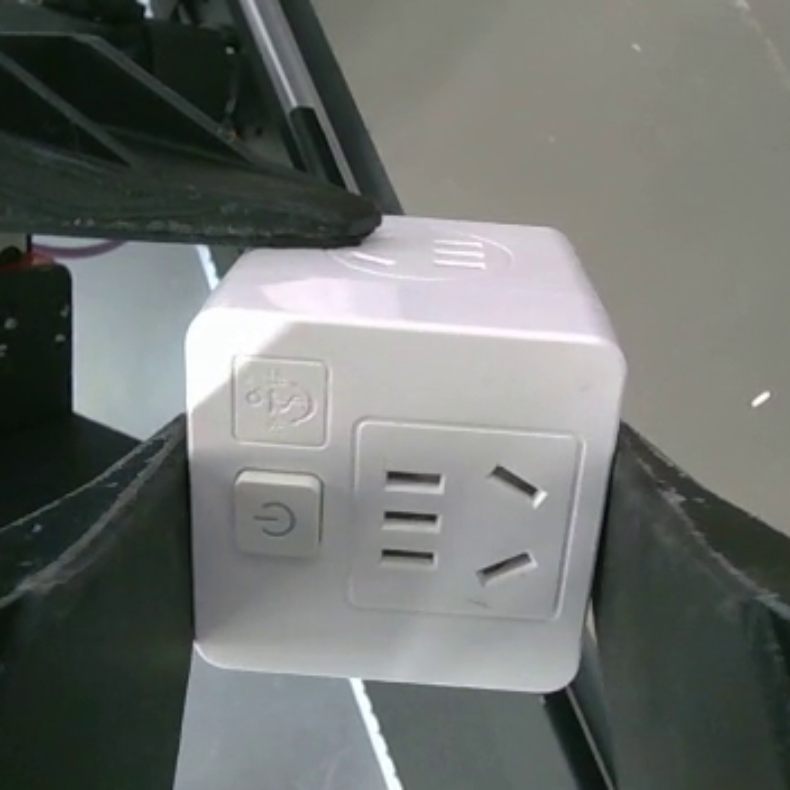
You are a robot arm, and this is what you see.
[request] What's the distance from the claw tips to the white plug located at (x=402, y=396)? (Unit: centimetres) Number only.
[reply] 3.2
